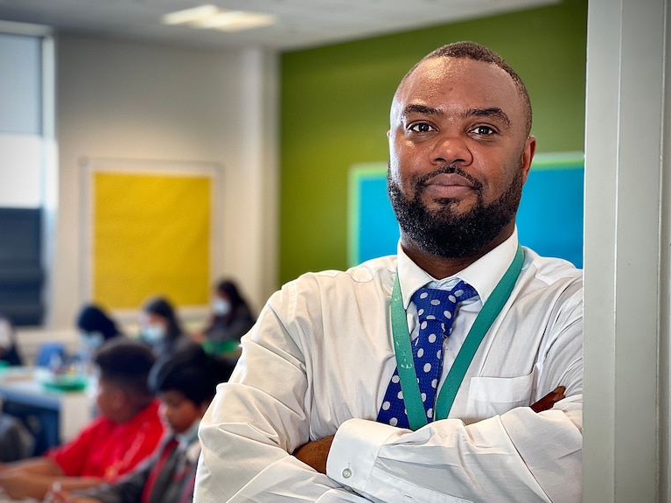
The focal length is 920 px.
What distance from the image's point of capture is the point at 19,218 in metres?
7.85

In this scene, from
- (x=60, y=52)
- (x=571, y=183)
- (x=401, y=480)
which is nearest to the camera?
(x=401, y=480)

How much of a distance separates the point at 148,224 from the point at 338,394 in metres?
7.07

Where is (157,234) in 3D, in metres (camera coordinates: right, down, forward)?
(-1.65, -0.15, 8.49)

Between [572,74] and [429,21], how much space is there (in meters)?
1.40

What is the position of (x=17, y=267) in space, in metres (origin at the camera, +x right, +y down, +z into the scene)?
(-2.71, 0.13, 7.82)

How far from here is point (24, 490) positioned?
3.53m

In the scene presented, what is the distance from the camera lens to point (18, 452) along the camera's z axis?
453 centimetres

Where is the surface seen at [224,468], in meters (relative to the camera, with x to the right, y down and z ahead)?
(-0.18, 0.36, 1.52)

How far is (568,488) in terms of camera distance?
1.35m

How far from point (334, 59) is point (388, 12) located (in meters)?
1.26

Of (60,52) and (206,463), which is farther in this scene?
(60,52)

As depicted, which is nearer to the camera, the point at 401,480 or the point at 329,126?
the point at 401,480

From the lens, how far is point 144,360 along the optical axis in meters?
3.79

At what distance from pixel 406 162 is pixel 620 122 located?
50cm

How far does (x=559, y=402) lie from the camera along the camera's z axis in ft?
4.59

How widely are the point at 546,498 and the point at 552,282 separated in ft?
1.32

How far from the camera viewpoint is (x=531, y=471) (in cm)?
136

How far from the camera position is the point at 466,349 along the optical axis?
1.53m

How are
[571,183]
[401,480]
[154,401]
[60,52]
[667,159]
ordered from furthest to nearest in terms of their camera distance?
[60,52]
[571,183]
[154,401]
[401,480]
[667,159]

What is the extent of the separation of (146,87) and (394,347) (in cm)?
719

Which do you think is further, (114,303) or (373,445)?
(114,303)

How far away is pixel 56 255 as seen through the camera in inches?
310
